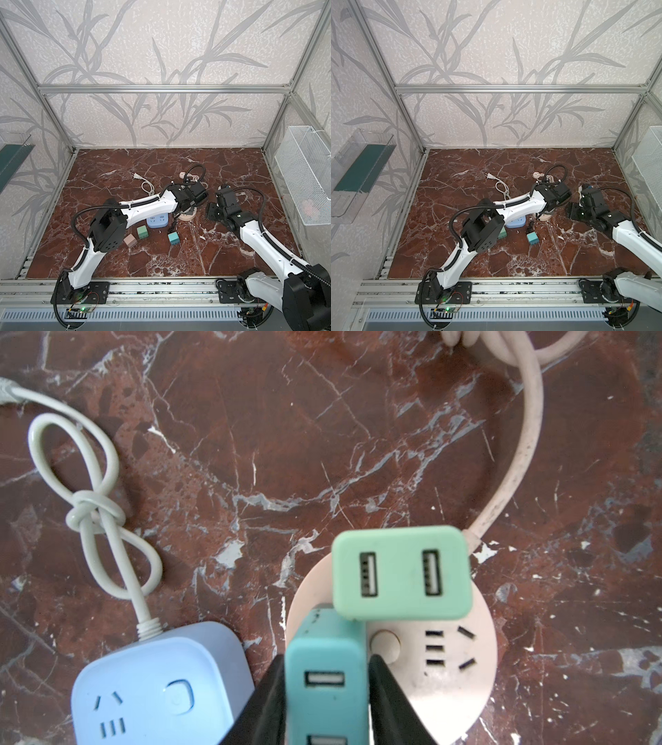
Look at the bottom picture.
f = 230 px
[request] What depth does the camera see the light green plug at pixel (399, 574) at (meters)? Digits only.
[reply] 0.068
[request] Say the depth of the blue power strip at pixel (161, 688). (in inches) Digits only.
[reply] 5.0
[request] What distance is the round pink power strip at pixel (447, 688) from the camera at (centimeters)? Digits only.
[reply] 10.9
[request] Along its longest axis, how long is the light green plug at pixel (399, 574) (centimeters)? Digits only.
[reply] 4.0
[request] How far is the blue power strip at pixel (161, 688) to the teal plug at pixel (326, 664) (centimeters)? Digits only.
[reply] 11.3
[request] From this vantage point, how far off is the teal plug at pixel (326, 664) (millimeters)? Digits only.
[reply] 71
